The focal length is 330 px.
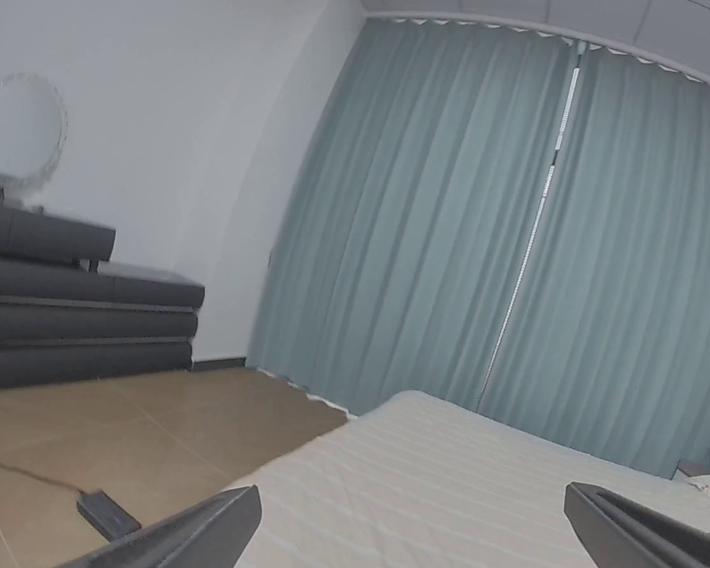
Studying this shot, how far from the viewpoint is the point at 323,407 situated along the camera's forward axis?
205.4cm

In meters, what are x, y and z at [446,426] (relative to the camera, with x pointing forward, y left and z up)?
(1.174, -0.345, -0.550)

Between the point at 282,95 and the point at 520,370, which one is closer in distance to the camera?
the point at 520,370

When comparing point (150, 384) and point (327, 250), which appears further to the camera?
point (327, 250)

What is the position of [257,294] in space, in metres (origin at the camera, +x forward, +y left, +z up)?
(2.384, 0.697, -0.069)

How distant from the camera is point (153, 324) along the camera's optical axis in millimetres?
1755

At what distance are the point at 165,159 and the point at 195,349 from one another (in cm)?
118.8

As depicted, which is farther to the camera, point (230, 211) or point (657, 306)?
point (230, 211)

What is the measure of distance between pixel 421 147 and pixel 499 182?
552mm

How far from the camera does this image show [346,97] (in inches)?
92.28

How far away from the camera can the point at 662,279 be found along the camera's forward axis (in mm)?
1345

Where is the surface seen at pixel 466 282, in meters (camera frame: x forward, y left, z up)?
(1.813, -0.624, 0.019)

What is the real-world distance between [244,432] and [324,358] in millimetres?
752

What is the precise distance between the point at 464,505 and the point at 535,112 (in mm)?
2129

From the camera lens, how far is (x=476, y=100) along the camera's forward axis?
1.935 m

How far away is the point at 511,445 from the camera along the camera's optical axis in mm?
1112

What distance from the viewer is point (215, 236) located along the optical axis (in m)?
2.041

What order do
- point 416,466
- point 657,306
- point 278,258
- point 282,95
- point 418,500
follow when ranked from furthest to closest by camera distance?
point 278,258
point 282,95
point 657,306
point 416,466
point 418,500

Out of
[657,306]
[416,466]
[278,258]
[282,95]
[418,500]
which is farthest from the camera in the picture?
[278,258]

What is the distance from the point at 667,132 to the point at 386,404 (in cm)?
227.7

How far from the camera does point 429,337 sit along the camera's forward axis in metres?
1.856

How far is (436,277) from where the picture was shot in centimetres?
188.7

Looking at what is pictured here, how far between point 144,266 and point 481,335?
2108mm
